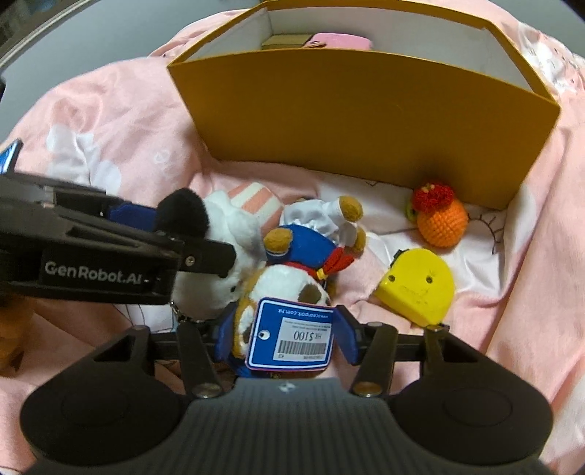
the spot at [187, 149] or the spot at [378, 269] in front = the spot at [378, 269]
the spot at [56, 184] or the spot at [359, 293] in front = the spot at [56, 184]
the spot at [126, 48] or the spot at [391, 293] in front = the spot at [391, 293]
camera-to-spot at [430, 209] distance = 17.5 cm
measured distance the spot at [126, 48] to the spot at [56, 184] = 134.0 cm
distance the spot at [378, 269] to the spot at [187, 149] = 19.6 cm
